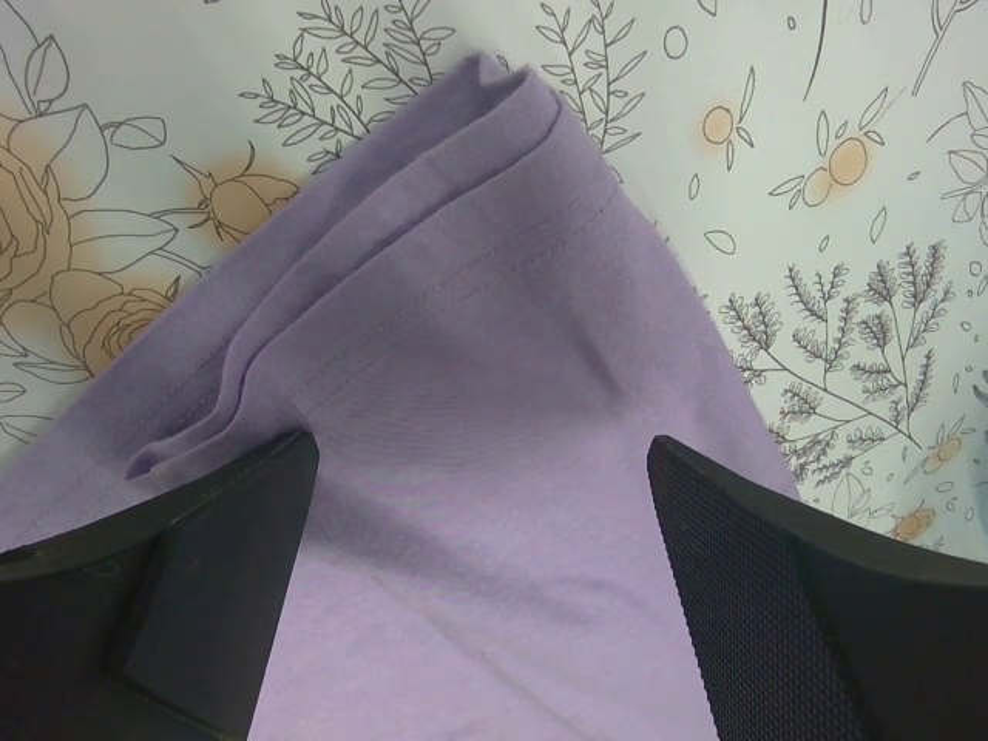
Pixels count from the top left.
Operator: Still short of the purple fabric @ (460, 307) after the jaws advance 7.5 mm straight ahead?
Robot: Yes.
